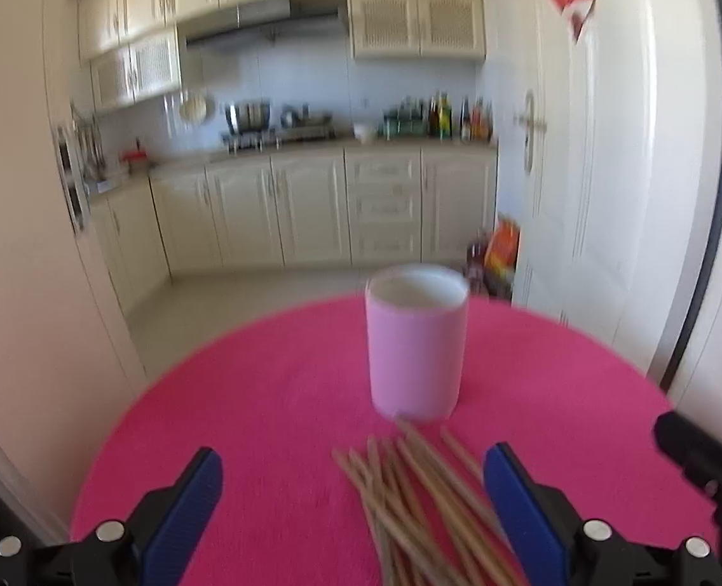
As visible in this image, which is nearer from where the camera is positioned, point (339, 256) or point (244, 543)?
point (244, 543)

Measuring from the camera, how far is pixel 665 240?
17.66 inches

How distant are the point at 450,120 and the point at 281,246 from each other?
1.201 meters

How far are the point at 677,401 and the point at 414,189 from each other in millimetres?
1739

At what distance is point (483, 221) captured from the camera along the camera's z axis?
2.039m

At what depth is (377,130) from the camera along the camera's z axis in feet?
6.813

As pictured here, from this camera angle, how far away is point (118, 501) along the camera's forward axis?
0.224 metres

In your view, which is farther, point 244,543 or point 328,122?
point 328,122

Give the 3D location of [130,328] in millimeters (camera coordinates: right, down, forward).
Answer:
(-1257, 158, 1872)

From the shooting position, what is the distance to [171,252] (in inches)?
89.45

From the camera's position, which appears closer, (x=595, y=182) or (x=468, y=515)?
(x=468, y=515)

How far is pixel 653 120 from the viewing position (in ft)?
1.438

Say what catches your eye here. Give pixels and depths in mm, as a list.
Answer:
- round magenta table mat [253, 431]: 297 mm
- pink cylindrical cup [417, 346]: 268 mm

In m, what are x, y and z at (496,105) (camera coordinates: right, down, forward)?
(0.710, -1.014, 1.823)

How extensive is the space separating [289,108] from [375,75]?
0.564 m

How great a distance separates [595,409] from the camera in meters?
0.292

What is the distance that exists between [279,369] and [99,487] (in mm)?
206

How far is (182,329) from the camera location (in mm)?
1825
